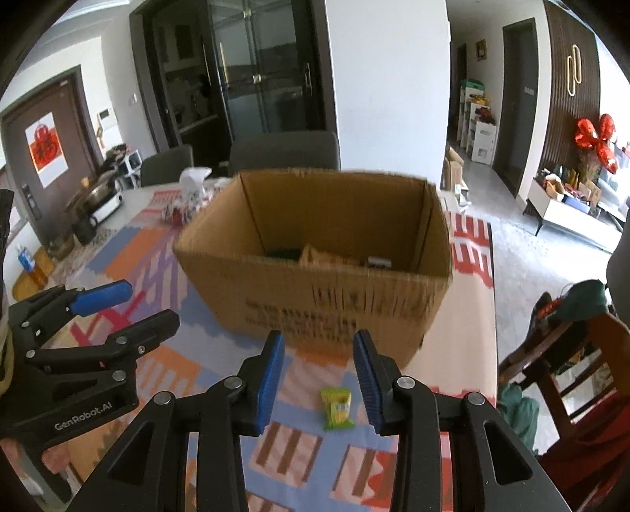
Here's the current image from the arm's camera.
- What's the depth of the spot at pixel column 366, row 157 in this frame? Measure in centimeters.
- 122.8 cm
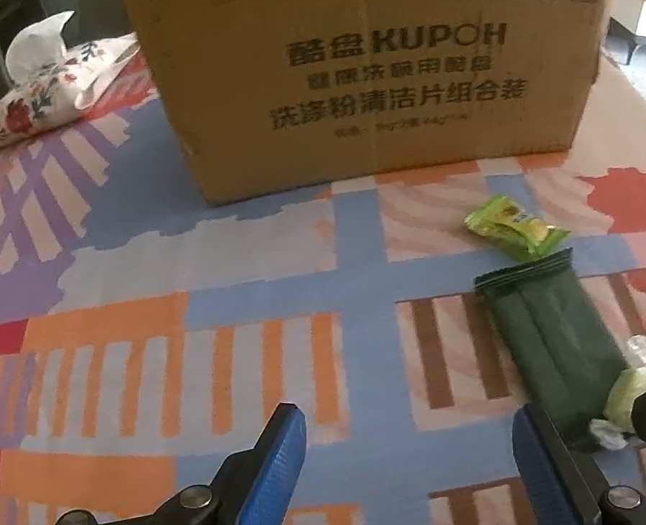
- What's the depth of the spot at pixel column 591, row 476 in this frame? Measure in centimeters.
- 7.0 cm
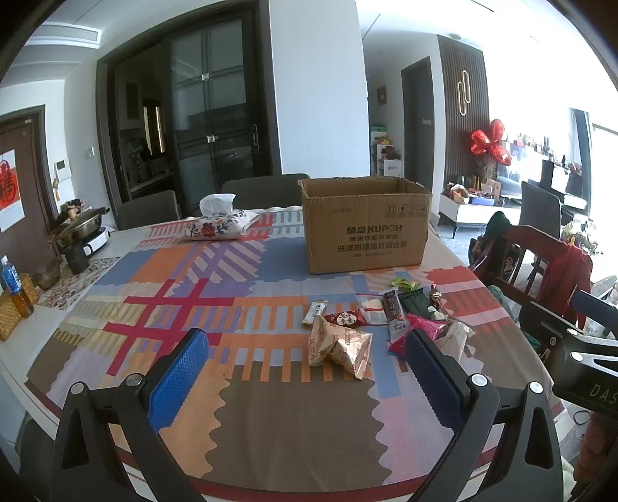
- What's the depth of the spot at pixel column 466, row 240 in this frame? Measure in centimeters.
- 205.1 cm
